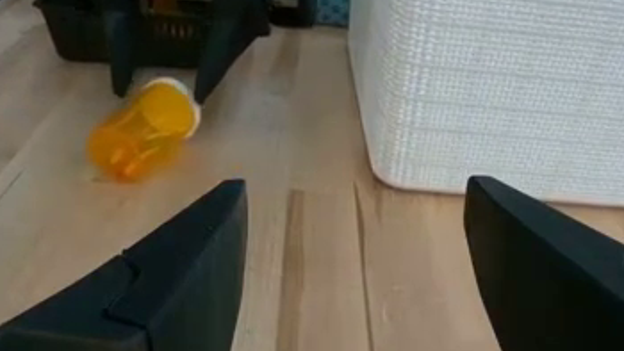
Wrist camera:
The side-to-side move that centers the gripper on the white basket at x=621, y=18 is 16.0 cm right.
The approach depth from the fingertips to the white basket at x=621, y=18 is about 22.3 cm.
